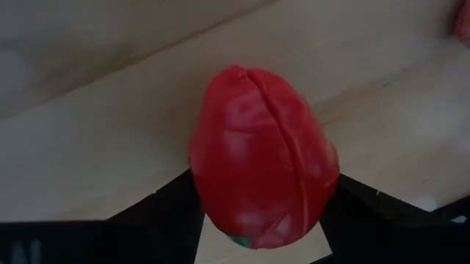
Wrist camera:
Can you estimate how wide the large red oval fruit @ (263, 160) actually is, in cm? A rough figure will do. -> 5 centimeters.
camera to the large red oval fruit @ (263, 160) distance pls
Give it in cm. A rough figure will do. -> 7 centimeters.
